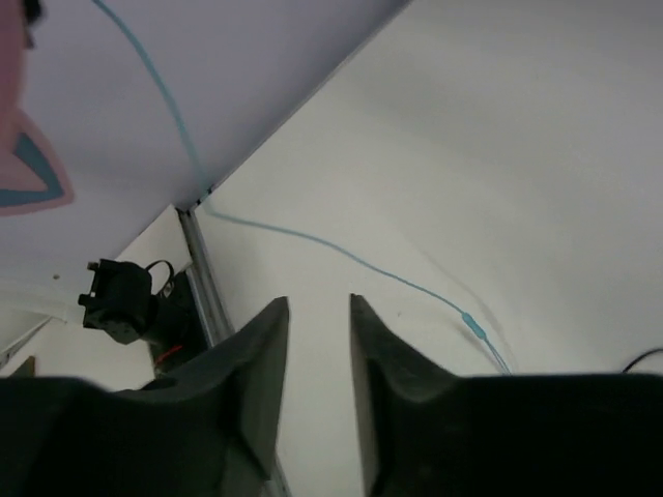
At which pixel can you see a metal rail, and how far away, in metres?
(202, 269), 0.633 metres

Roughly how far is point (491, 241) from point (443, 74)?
267 mm

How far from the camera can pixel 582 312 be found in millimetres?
328

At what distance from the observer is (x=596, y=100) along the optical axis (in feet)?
1.328

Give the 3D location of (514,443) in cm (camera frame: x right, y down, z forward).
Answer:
(1.3, 1.4, 3.0)

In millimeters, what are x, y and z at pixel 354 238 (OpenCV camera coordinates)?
(26, -15, 496)

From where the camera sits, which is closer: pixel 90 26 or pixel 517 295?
pixel 517 295

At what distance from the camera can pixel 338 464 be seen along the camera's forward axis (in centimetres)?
38.1

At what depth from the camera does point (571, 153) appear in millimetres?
394

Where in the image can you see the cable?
(342, 247)

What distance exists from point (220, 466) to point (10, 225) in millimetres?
827

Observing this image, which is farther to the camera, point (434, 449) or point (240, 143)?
point (240, 143)

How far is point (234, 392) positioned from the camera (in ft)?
0.227

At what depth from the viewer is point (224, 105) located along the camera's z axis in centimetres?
70.6

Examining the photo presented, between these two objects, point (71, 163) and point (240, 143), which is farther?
point (240, 143)

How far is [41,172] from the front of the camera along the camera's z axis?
172 millimetres

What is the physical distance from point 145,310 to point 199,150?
346 millimetres

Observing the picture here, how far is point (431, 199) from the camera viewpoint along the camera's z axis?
0.460m

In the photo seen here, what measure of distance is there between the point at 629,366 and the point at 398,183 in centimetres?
29.6
